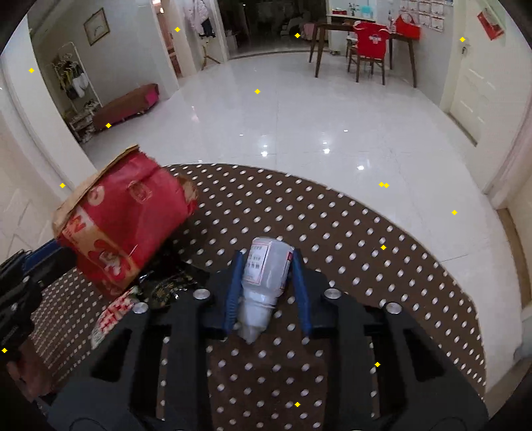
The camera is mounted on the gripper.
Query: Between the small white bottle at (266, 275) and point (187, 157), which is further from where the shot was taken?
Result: Point (187, 157)
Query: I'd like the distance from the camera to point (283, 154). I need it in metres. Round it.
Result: ~1.23 m
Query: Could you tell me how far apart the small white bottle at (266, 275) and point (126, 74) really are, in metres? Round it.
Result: ~3.32 m
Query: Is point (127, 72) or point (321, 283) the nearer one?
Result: Point (321, 283)
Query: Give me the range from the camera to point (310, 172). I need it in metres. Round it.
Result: ~1.11 m
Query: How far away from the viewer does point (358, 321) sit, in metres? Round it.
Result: ~0.06 m
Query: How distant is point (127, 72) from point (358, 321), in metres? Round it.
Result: ~3.35 m
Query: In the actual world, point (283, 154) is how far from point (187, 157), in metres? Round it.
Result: ~0.68 m
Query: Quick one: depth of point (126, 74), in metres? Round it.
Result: ~1.96 m
